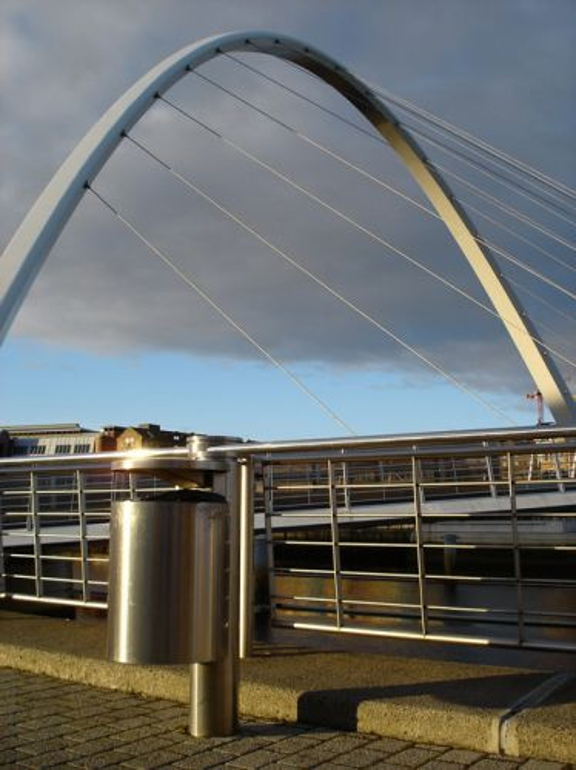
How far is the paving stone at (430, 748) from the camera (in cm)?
325.9
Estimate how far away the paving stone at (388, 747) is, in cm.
329.9
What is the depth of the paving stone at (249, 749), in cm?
333.4
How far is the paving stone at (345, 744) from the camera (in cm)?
334.8
